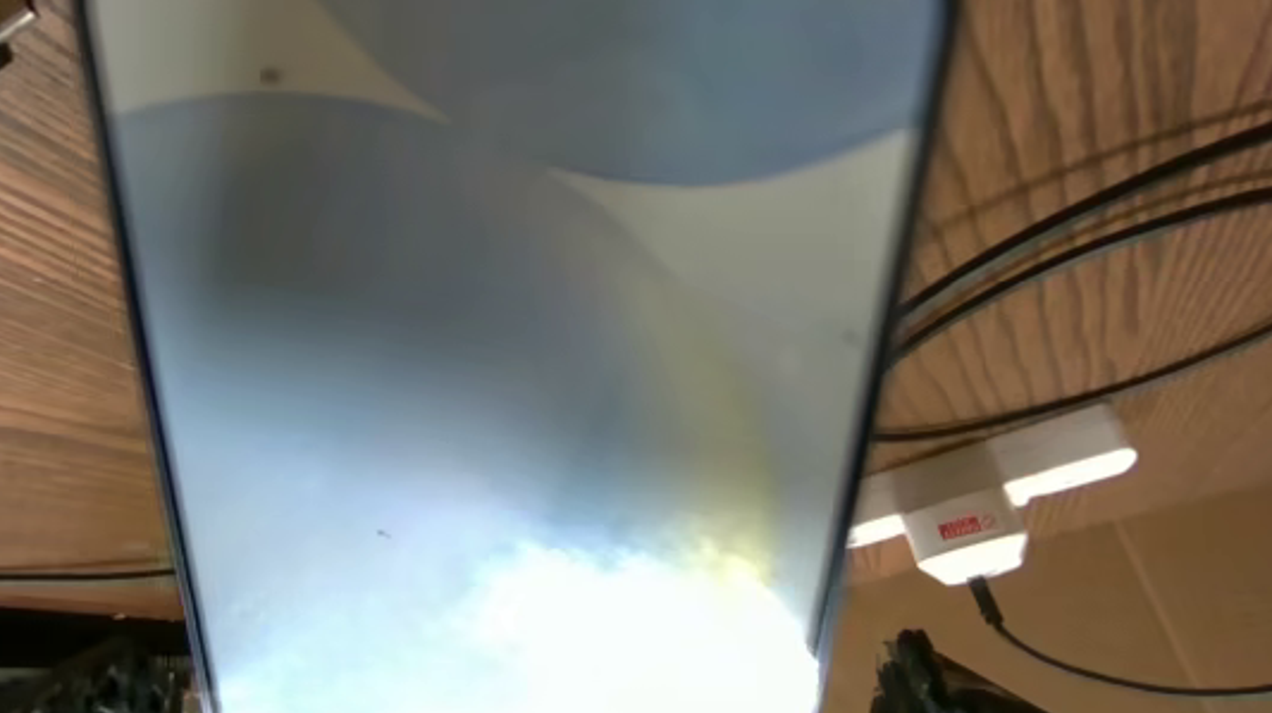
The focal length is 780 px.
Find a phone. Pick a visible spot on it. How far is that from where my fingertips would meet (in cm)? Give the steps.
Where the fingertips would meet: at (521, 681), depth ≈ 9.5 cm
Phone: at (514, 201), depth ≈ 6.9 cm
Ahead = object depth − fingertip depth = 6.9 − 9.5 = -2.6 cm
Right of the fingertips ≈ 0.0 cm
Down from the fingertips ≈ -5.2 cm
Distance = √(ahead² + right² + down²) = √((-2.6)² + 0.0² + (-5.2)²) = 5.8 cm
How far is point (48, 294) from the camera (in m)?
0.166
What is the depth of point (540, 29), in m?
0.063
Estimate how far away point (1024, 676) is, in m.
0.668
